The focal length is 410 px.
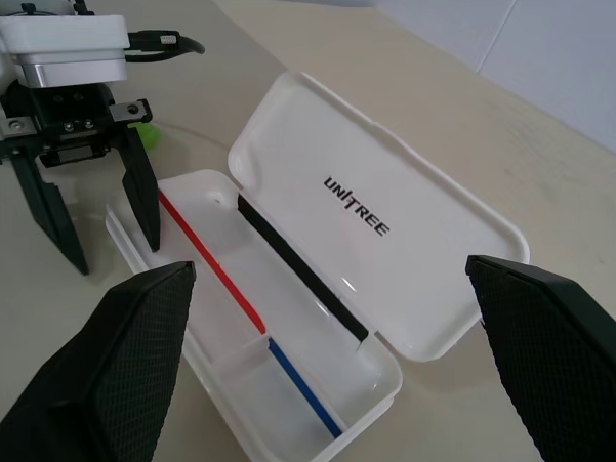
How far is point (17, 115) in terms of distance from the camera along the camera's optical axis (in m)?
0.21

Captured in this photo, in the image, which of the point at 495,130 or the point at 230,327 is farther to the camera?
the point at 495,130

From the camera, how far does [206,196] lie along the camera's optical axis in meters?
0.30

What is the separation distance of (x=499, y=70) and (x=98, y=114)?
0.73 metres

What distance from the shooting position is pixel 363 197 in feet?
0.79

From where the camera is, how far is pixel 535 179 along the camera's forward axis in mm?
513

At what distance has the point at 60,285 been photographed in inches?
8.79

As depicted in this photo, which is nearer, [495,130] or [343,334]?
[343,334]

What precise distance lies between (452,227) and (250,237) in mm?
141

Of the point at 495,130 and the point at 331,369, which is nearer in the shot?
the point at 331,369

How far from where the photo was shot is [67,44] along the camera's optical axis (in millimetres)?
165

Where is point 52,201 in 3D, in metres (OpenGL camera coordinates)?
(-0.141, 0.016, -0.219)

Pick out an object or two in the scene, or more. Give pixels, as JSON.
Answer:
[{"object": "green marker", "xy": [151, 137]}]

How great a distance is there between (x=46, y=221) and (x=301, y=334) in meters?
0.16

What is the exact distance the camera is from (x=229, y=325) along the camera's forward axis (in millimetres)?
235

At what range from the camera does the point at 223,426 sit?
0.648 feet

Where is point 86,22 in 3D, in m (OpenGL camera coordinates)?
(-0.093, 0.088, -0.167)

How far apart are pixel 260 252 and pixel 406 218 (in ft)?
0.35
